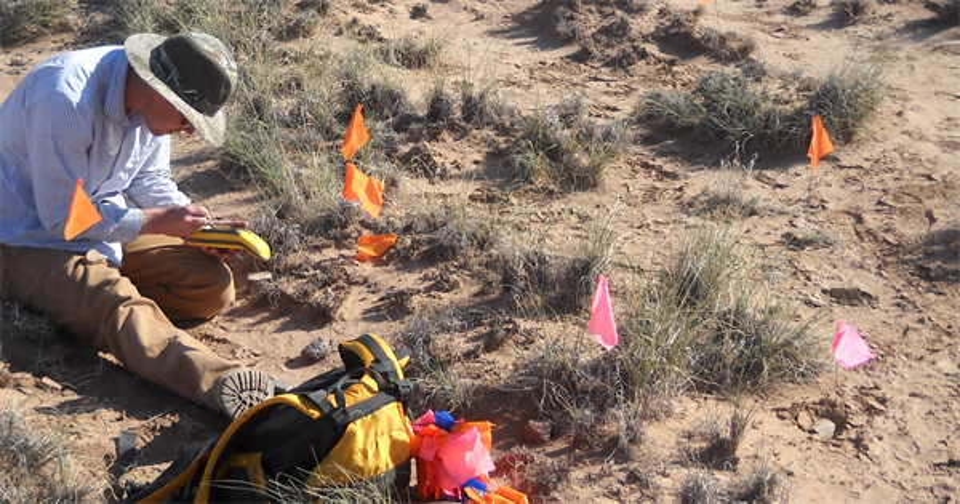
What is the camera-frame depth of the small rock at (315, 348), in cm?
401.2
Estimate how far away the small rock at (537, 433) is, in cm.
347.7
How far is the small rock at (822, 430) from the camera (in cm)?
350.8
